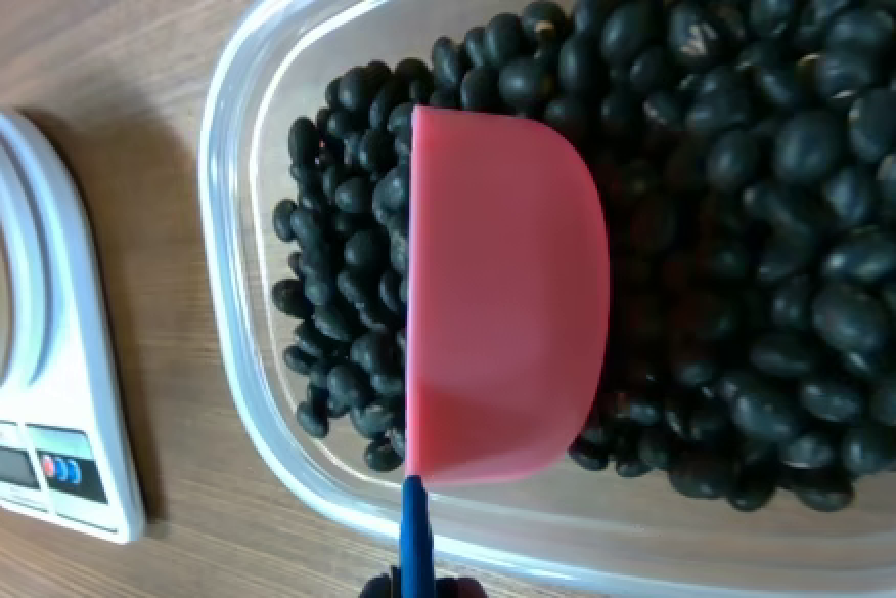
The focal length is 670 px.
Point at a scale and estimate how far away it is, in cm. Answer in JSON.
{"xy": [46, 422], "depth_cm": 33.4}
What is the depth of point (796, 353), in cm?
10.3
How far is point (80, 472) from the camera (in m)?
0.328
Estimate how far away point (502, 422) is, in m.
0.112
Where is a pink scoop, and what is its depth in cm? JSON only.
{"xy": [508, 287], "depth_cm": 11.0}
